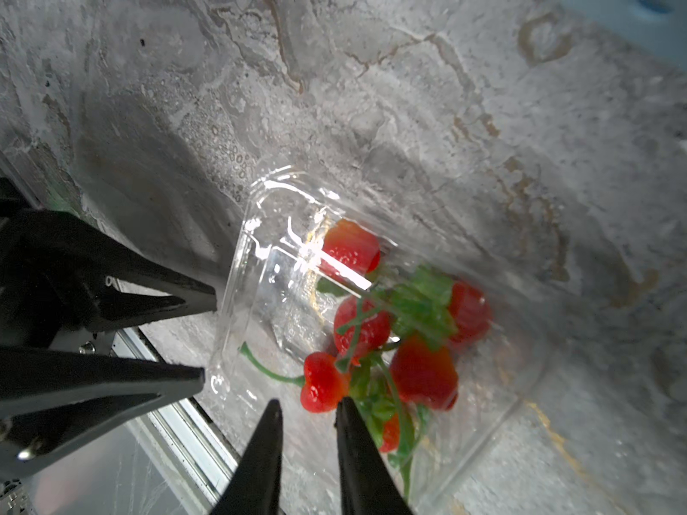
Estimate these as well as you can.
Tell me the distance between the camera and the strawberries at (424, 370). Reply in plain English.
=> I'd say 10.8 cm.
In this picture, how far from the camera is point (197, 114)? Reply in plain English.
=> 14.7 cm from the camera.
Depth ordering question: point (305, 68) in front of point (502, 95) relative to the camera? True or false?
=> False.
What's the z-distance of the worktop at (359, 89) from the camera? Reply in plain English.
=> I'd estimate 11.5 cm.
